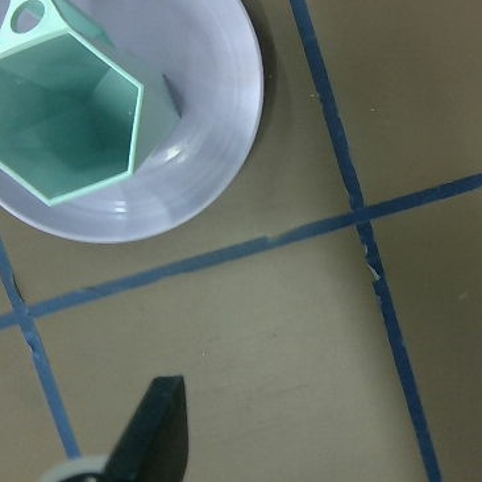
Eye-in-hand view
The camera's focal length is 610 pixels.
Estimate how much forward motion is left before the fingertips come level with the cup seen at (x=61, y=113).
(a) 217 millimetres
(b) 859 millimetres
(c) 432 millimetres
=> a
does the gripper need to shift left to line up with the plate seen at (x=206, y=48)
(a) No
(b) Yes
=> b
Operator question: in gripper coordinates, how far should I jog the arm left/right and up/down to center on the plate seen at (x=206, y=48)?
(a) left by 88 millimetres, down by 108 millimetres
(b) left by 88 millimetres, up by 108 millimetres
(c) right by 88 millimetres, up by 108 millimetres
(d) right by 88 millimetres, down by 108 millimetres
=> b
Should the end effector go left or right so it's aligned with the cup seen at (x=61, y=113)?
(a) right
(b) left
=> b
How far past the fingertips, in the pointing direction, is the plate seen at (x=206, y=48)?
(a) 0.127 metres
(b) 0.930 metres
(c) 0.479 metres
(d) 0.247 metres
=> d
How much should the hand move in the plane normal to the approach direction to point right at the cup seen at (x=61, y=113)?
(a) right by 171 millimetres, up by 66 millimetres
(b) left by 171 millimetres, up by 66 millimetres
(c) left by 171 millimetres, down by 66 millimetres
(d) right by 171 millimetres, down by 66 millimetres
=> b
